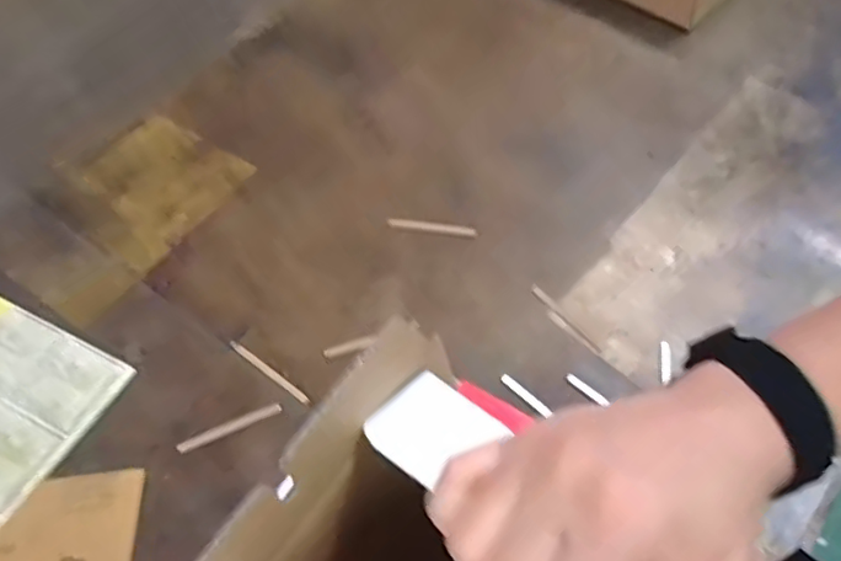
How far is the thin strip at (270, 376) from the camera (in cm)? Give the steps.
Edge pixels: (230, 342), (309, 403)
True size ≈ 9.7 cm
Size in pixels = √((309 − 230)² + (403 − 342)²) = 100 px
Focal length ≈ 700 px
Distance from the camera = focal length × true size ÷ size in pixels = 700 × 9.7 ÷ 100 = 67.9 cm
